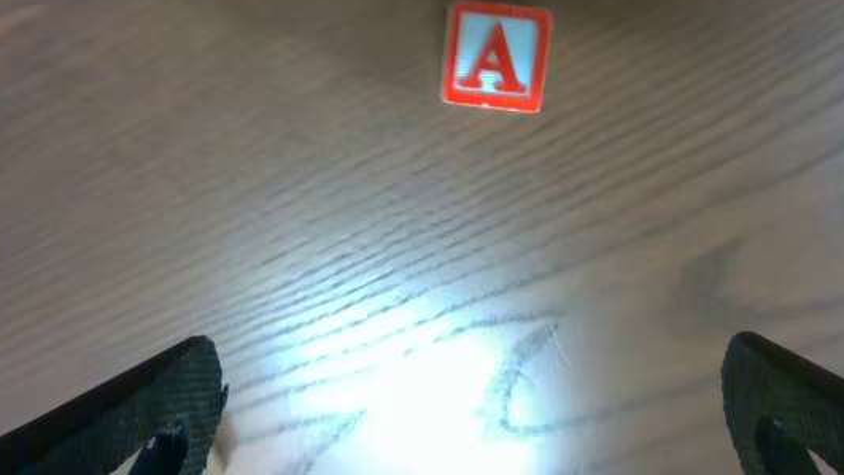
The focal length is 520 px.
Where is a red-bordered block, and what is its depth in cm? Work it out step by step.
Location: (498, 32)
Edges: (491, 107), (502, 6)
Apparent size = sqrt((502 - 491)^2 + (107 - 6)^2) = 102 px
Real size: about 2.9 cm
Distance from the camera = focal length * real size / apparent size = 520 * 2.9 / 102 = 14.8 cm
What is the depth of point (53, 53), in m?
0.171
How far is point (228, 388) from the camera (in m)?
0.200
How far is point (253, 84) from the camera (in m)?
0.176
